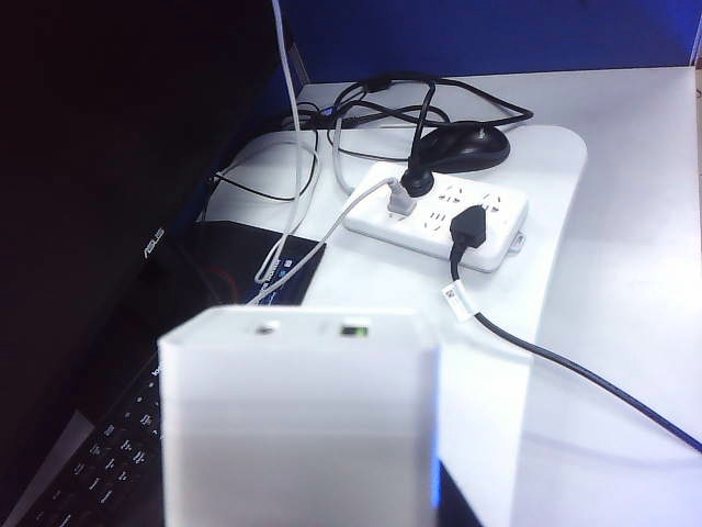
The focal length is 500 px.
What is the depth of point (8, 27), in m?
0.29
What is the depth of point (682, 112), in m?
0.62
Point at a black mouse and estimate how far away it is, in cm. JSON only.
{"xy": [450, 150], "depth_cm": 56.4}
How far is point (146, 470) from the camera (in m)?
0.42
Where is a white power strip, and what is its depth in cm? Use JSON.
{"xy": [422, 231], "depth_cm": 50.7}
